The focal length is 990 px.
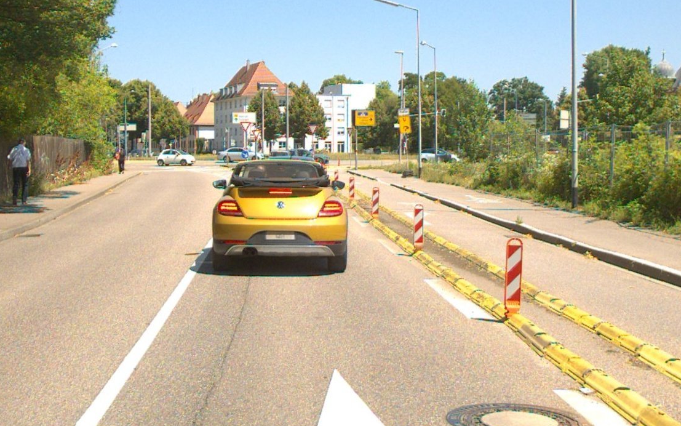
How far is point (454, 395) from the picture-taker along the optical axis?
22.1 feet

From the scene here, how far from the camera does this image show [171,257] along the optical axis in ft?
50.4

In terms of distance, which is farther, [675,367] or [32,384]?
[675,367]

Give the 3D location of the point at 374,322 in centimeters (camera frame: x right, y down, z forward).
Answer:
(32, 98, 952)

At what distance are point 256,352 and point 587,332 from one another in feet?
10.5

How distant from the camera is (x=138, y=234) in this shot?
64.7 ft

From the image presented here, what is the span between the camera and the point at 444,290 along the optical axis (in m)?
11.9

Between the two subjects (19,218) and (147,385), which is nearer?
(147,385)

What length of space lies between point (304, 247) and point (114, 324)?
3198 millimetres

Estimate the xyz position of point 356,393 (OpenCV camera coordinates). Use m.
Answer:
(0.10, 1.13, 6.65)

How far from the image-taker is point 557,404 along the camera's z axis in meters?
6.55

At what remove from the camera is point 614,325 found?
359 inches

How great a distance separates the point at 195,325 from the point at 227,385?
2.44 meters

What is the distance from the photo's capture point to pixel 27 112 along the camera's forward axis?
32.2 meters

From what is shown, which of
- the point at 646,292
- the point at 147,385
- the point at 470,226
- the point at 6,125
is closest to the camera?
the point at 147,385

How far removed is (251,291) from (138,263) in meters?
3.36

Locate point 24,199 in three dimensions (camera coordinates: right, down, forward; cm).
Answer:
(-887, -37, 2761)

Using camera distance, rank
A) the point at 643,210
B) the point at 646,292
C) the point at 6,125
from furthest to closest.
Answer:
1. the point at 6,125
2. the point at 643,210
3. the point at 646,292

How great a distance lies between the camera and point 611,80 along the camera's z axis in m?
42.1

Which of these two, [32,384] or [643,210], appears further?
[643,210]

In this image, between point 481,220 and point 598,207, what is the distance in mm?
2728

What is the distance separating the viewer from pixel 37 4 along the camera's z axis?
74.0ft

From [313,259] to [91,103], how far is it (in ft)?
68.2
